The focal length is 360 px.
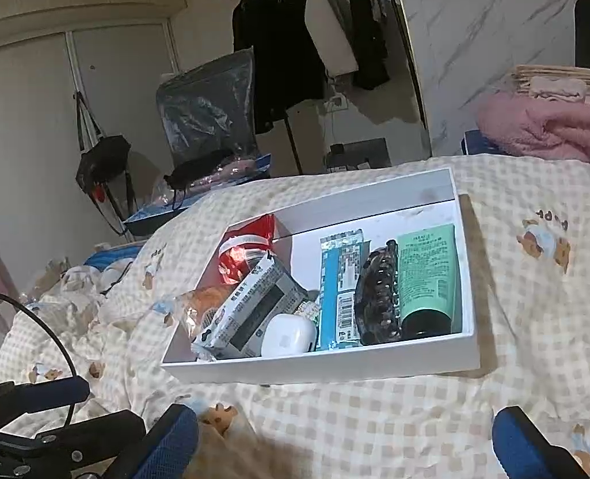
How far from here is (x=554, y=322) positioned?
0.785ft

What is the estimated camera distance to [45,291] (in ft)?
4.380

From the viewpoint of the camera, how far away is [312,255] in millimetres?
365

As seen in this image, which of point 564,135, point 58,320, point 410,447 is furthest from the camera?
point 58,320

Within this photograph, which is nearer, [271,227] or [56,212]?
[271,227]

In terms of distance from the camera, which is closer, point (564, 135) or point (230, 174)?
point (564, 135)

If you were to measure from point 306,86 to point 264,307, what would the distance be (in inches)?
69.93

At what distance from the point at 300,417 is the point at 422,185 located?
240 millimetres

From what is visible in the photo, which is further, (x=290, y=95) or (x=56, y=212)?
(x=290, y=95)

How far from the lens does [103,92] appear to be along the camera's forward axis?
167.6 cm

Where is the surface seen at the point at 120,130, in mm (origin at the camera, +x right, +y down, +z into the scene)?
(-995, -653, 1790)

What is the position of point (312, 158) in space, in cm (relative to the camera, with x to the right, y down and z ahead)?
(9.2, -47.8, 205.7)

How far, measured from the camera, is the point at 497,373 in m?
0.190

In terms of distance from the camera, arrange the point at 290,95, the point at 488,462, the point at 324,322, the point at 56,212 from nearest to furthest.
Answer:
the point at 488,462 → the point at 324,322 → the point at 56,212 → the point at 290,95

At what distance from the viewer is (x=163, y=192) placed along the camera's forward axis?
1141mm

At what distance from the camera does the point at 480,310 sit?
225mm

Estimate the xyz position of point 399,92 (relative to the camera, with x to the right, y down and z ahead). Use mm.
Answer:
(515, -798, 1713)

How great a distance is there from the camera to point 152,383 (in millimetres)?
320

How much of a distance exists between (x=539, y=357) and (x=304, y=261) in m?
0.241

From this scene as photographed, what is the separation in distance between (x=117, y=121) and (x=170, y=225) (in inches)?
60.23

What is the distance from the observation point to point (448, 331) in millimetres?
193

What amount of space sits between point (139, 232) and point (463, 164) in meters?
1.087

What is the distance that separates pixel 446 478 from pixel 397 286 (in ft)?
0.474
